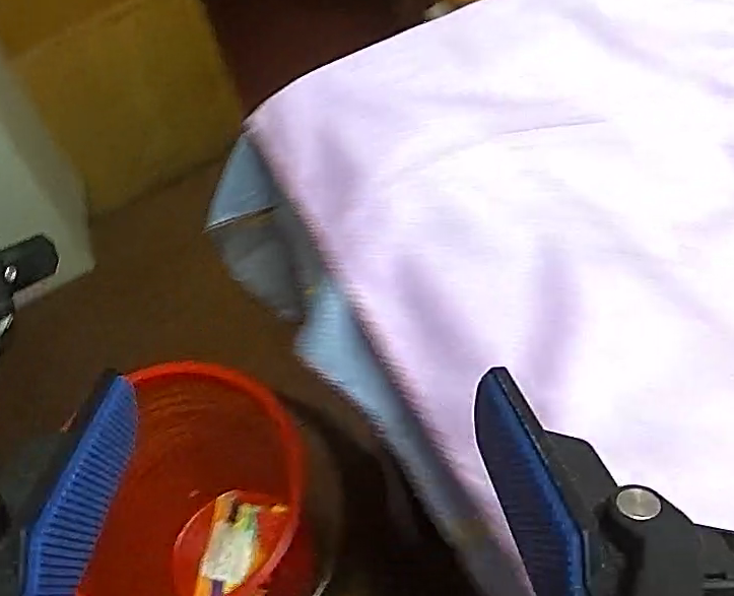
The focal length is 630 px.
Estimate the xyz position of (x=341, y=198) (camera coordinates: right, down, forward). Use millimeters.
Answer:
(-10, -40, 253)

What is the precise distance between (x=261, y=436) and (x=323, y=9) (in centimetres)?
215.8

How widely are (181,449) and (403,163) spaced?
1.229 ft

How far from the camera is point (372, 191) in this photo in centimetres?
24.8

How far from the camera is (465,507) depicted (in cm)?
19.1

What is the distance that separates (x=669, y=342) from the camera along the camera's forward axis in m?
0.188

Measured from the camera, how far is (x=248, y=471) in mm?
547

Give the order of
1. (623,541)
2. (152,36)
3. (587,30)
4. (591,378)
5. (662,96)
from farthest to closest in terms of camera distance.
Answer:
(152,36) → (587,30) → (662,96) → (591,378) → (623,541)

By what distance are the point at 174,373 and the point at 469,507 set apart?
1.072 ft

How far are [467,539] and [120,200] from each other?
173.1 centimetres

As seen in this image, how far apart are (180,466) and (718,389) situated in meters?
0.470

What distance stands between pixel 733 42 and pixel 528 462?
12.41 inches

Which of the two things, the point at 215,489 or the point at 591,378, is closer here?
the point at 591,378

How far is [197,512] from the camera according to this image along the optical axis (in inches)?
21.89

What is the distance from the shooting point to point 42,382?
3.978ft

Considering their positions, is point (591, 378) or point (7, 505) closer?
point (7, 505)

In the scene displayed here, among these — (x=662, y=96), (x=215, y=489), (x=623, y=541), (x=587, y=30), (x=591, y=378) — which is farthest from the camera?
(x=215, y=489)

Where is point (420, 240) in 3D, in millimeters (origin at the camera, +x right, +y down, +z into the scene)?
(20, -21, 229)

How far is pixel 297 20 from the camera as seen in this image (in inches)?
88.96

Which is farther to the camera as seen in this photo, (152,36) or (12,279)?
(152,36)

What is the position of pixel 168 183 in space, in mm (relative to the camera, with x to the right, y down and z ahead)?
(-539, -306, 1620)

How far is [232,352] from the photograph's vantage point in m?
1.192

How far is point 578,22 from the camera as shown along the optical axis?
1.030 feet
